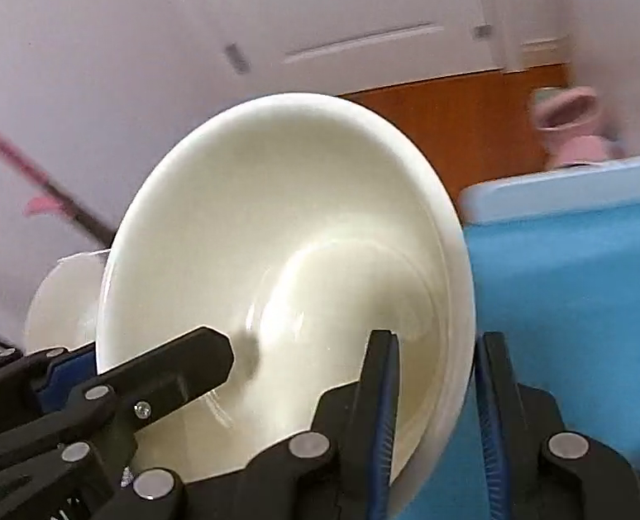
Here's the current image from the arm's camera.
Looking at this photo, is pixel 241,99 or the cream bowl seen at 283,268 farther from where the picture was taken?
Pixel 241,99.

Find the distance between the pink-handled mop seen at 43,177 and the camera. Give it in inches. Round it.
Roughly 25 inches.

How distant is the pink-handled mop seen at 43,177 from pixel 340,243 in inches? Round it.
Roughly 24 inches.

